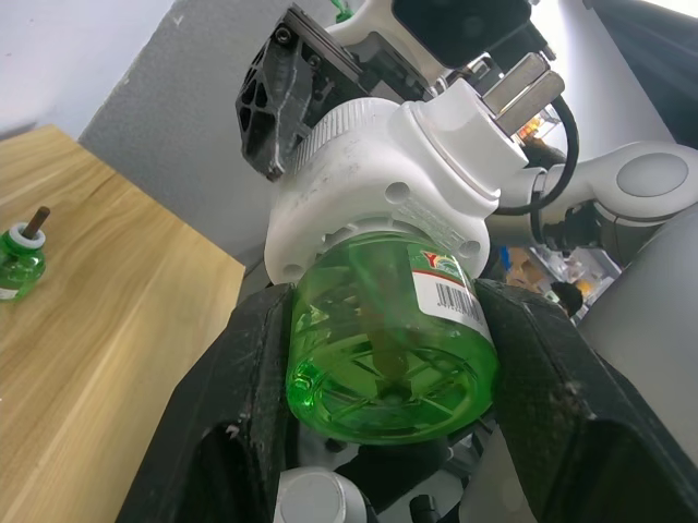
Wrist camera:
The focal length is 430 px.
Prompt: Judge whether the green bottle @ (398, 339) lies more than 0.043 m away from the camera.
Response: yes

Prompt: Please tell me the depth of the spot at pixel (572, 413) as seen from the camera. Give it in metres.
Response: Maybe 0.060 m.

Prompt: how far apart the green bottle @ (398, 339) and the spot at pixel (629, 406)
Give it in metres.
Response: Around 0.035 m.

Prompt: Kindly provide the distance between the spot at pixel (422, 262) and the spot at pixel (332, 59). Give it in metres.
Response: Approximately 0.097 m.

